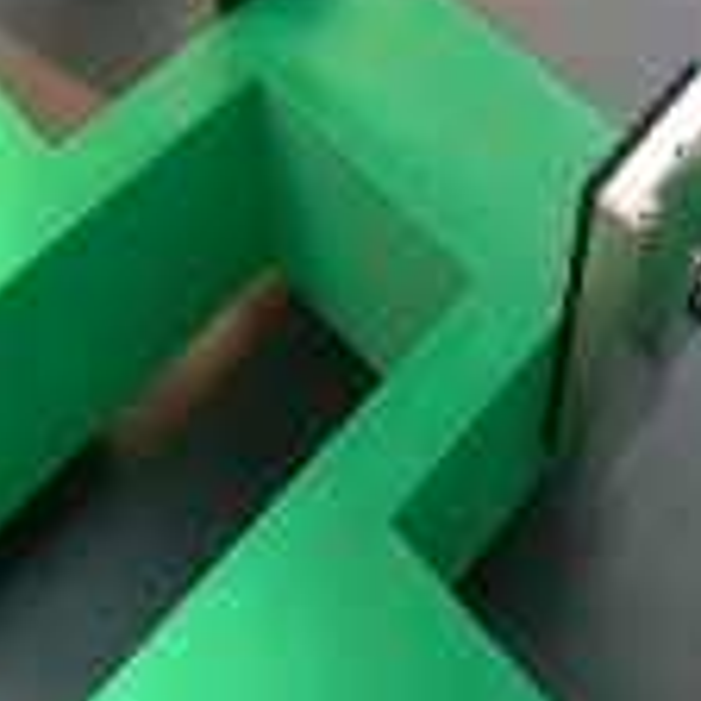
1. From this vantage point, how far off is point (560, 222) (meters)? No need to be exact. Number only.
0.14
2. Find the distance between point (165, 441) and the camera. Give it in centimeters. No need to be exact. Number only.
16
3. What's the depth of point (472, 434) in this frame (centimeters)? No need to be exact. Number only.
13
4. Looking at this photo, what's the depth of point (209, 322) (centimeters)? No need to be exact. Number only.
17
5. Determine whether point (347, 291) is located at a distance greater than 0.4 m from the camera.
No.
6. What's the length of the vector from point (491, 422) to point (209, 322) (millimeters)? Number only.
61
